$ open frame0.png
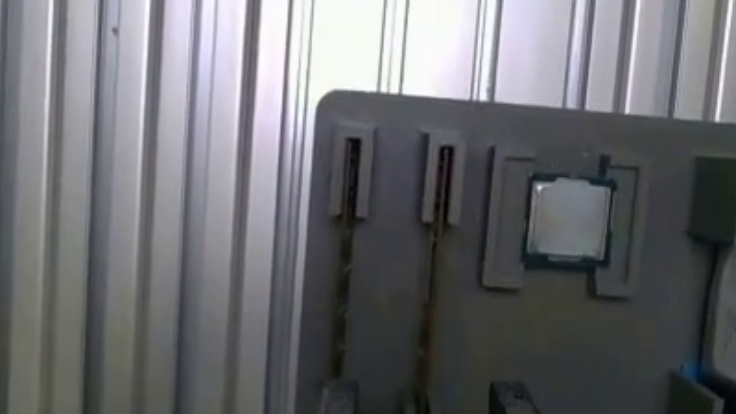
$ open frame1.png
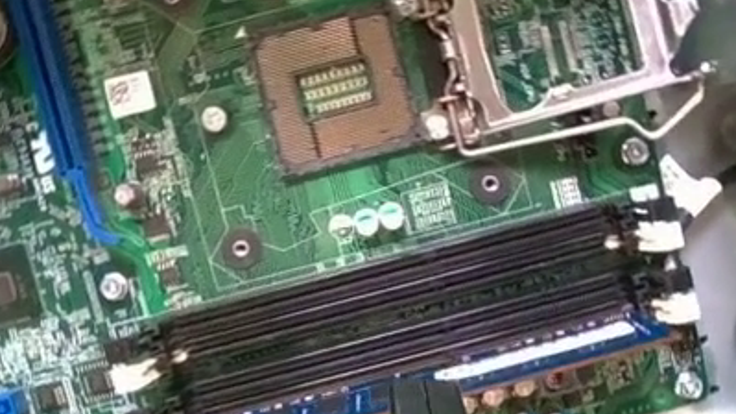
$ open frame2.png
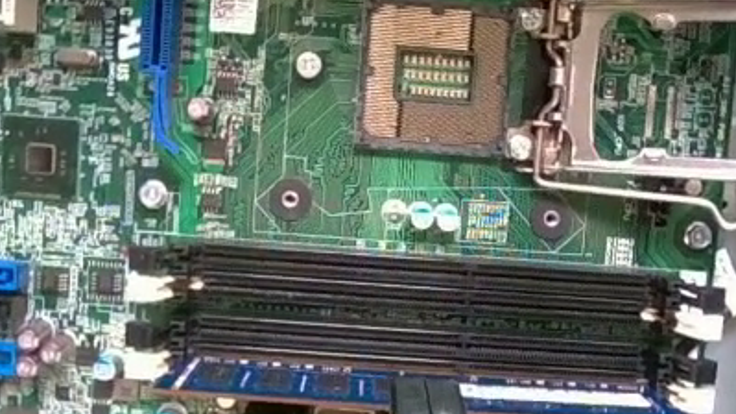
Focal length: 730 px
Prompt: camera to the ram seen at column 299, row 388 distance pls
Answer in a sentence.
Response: That's 18.9 centimeters.

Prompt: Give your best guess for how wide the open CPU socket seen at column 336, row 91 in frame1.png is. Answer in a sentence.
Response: That'd be about 4.0 centimeters.

